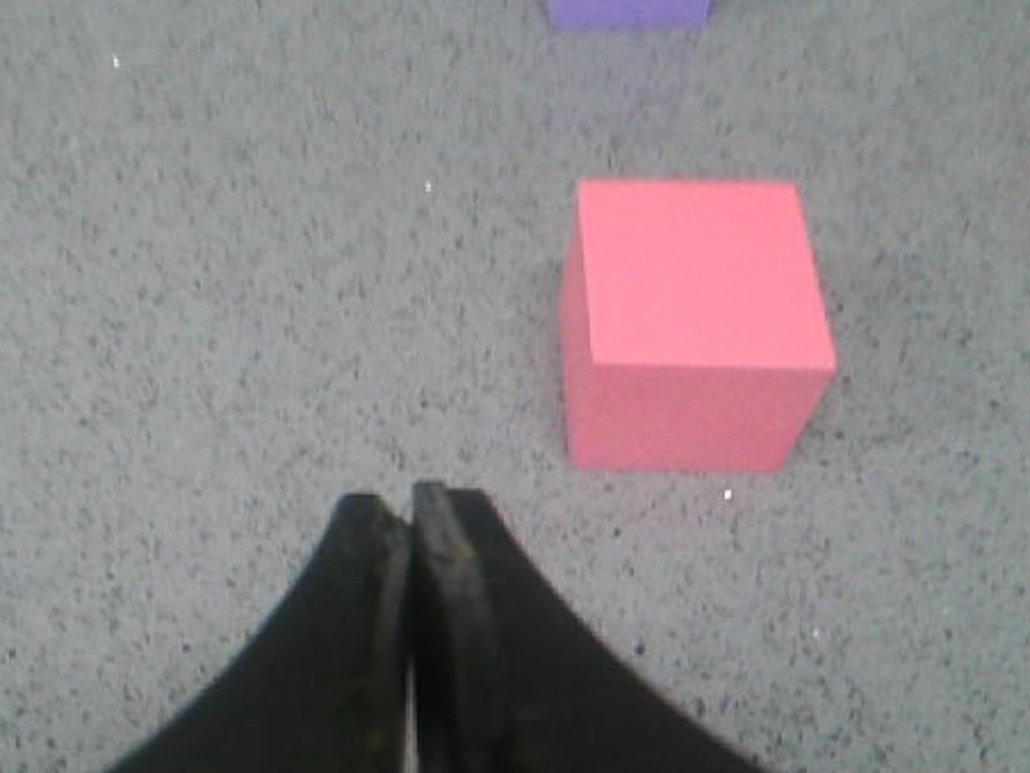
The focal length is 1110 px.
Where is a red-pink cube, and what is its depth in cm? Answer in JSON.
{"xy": [696, 334], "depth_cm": 28.3}
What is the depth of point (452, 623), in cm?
9.1
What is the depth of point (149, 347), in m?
0.356
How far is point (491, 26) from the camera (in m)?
0.439
